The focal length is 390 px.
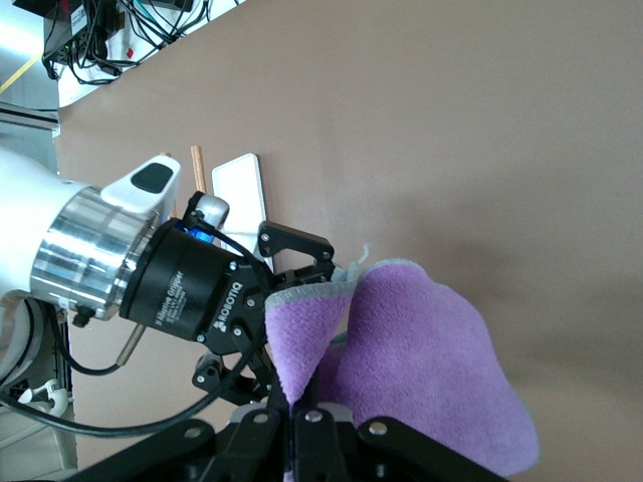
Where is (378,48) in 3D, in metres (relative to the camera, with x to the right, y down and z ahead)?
(0.071, -0.253, 0.504)

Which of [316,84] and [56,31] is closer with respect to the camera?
[316,84]

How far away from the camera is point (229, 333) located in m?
0.27

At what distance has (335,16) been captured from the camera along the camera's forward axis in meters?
0.54

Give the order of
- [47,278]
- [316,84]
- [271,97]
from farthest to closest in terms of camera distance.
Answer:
[271,97] > [316,84] > [47,278]

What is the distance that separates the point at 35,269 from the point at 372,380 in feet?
0.72

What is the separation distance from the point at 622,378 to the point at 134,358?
81.7 centimetres

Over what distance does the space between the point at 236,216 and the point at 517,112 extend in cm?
42.8

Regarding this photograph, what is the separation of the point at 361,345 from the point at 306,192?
41.5 centimetres

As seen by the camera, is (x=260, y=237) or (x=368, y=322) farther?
(x=260, y=237)

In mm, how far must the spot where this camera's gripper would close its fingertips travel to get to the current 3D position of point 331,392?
14

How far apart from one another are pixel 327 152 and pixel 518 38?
0.26 m

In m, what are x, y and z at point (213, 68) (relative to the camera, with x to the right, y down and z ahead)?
(-0.193, -0.304, 0.676)

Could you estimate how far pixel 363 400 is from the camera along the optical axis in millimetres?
163

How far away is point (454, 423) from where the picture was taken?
6.53 inches

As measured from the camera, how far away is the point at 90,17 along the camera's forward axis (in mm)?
783

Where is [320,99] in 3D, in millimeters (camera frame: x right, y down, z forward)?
(-4, -204, 554)

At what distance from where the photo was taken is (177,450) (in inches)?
3.98

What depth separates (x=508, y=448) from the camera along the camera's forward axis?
0.548 ft

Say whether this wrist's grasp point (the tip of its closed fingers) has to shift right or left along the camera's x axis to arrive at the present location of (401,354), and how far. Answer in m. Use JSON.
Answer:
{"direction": "right", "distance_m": 0.045}

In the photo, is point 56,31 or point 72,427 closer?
point 72,427

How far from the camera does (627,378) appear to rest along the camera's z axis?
0.37 m

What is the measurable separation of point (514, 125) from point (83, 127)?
37.31 inches

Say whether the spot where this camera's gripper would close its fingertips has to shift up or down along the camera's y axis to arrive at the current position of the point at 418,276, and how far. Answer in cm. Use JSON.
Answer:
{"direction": "up", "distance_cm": 4.3}

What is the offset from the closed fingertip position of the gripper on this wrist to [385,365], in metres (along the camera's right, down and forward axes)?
(0.038, -0.006, 0.006)

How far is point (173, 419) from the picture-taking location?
0.835 ft

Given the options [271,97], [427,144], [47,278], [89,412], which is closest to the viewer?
[47,278]
